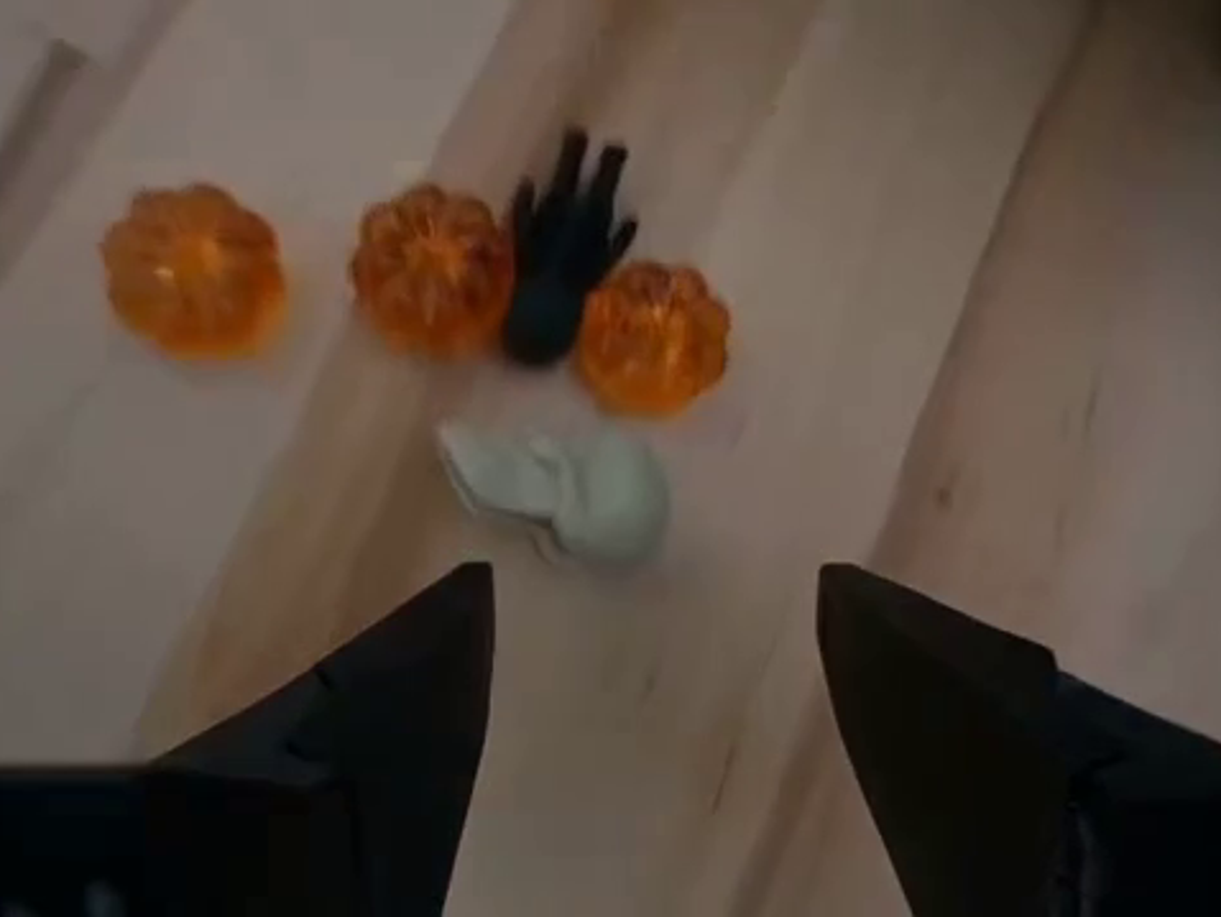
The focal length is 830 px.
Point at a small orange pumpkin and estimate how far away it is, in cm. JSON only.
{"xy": [655, 330], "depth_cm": 12.6}
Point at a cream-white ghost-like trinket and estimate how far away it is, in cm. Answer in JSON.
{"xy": [581, 486], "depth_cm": 13.1}
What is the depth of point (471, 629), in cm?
8.8
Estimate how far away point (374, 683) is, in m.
0.07
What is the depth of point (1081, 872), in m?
0.06
